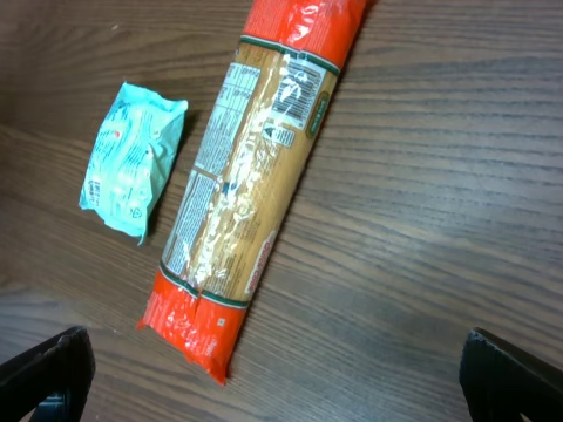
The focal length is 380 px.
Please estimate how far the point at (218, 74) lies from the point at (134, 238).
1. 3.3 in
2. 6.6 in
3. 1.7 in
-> 2
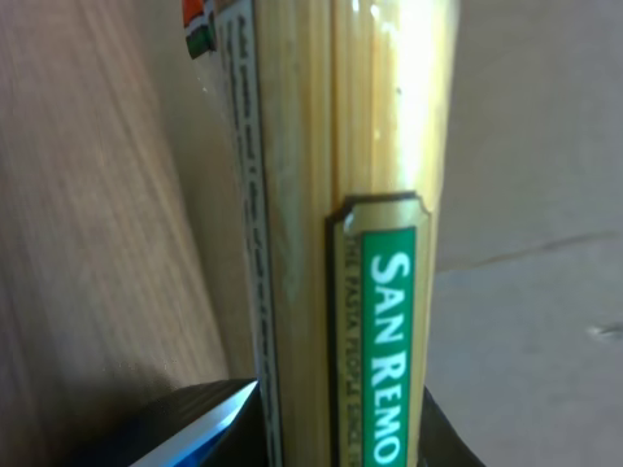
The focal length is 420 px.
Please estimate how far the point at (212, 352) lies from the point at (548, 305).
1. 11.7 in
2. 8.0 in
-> 2
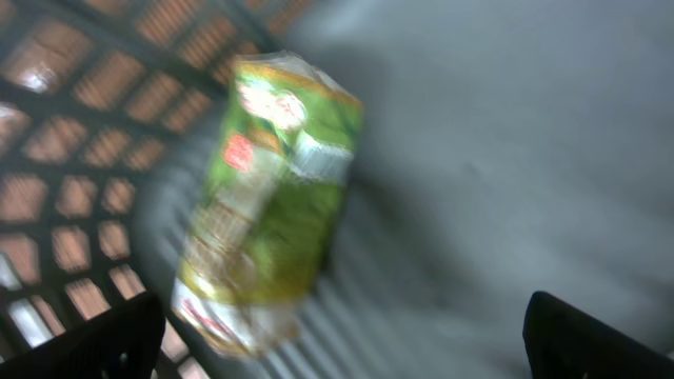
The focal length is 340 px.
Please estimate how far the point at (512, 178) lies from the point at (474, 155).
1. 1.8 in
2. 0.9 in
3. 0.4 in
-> 2
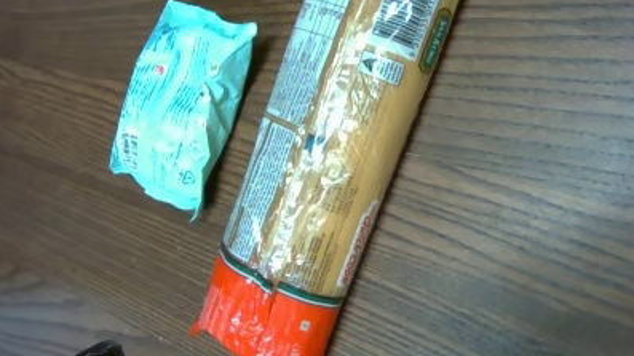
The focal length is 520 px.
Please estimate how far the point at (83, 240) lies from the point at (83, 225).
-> 0.4 in.
